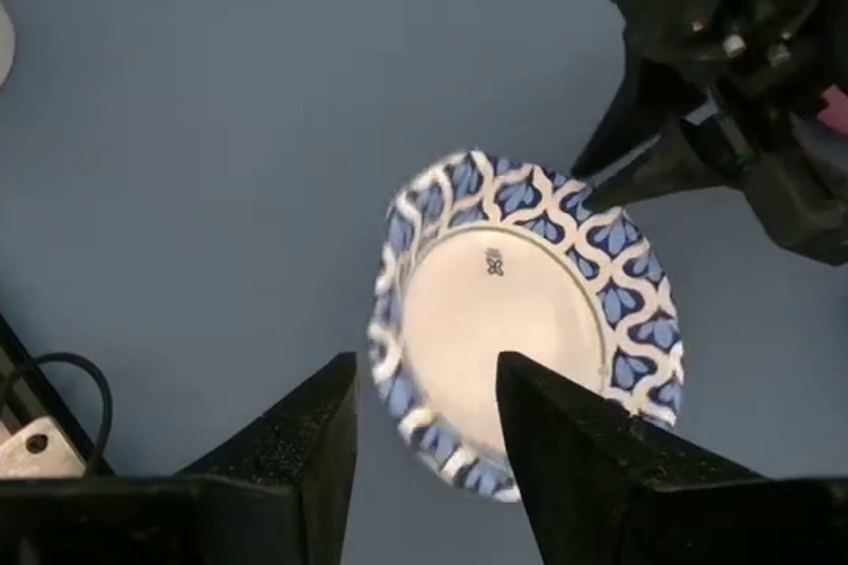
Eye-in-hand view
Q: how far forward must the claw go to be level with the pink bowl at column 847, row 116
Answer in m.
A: 0.241 m
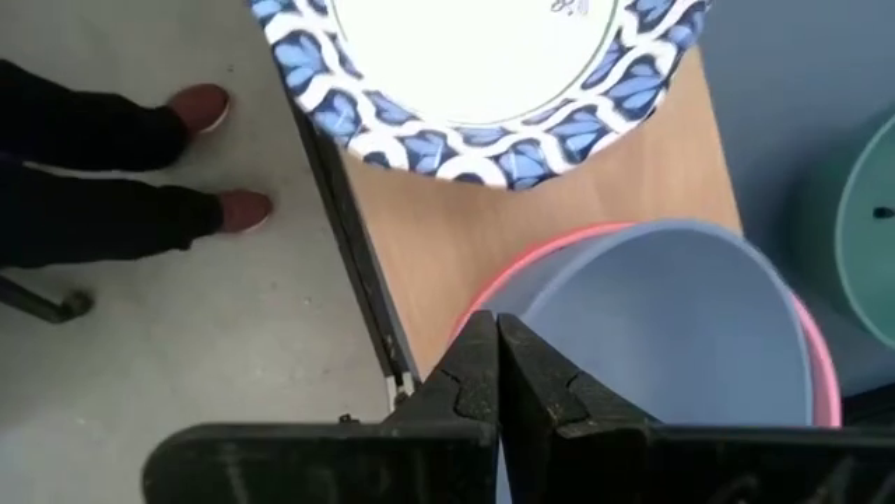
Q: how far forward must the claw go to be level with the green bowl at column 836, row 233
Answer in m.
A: 0.120 m
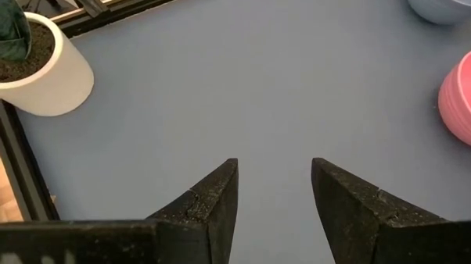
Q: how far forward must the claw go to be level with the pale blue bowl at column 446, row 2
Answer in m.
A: 0.322 m
